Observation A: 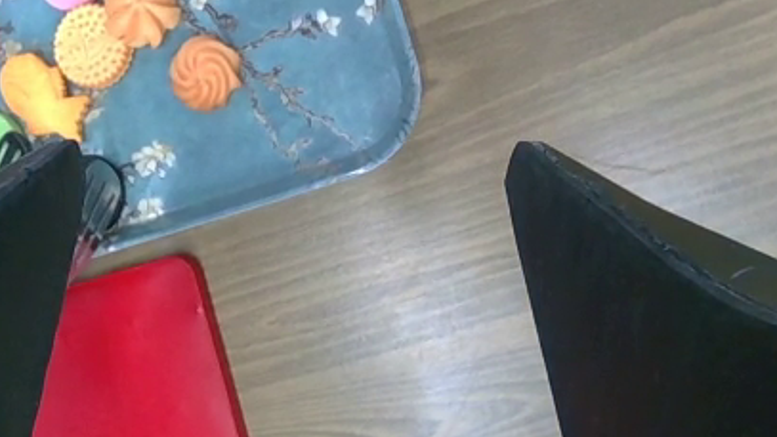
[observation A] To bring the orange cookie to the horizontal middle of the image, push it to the right.
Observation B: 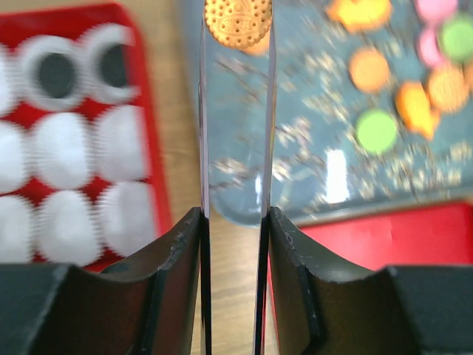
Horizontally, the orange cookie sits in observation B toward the right.
